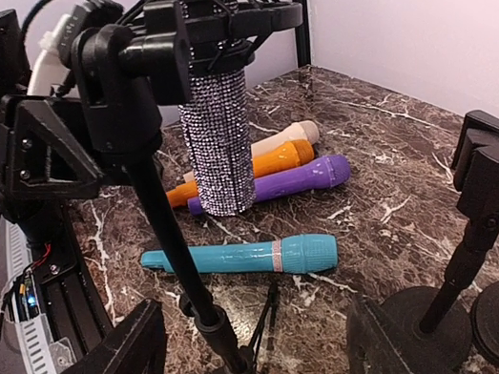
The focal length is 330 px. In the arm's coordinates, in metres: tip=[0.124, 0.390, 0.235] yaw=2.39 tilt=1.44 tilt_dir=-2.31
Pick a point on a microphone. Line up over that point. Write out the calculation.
Microphone: pixel (301, 254)
Where the gripper would land: below the picture
Gap right in the picture ≈ 0.028 m
Gap up in the picture ≈ 0.167 m
Picture right, in the arm's axes = (cos(yaw), sin(yaw)) = (cos(2.39), sin(2.39)) = (-0.731, 0.683)
Picture up, in the arm's axes = (-sin(yaw), cos(yaw)) = (-0.683, -0.731)
Move = gap right * picture right + gap up * picture up = 0.028 * (-0.731, 0.683) + 0.167 * (-0.683, -0.731) = (-0.135, -0.103) m
Target = tip + move = (0.124, 0.390) + (-0.135, -0.103) = (-0.011, 0.287) m
Distance to move = sqrt((-0.135)^2 + (-0.103)^2) = 0.170 m
Lined up already (within 0.02 m)? 0.170 >= 0.02, so no
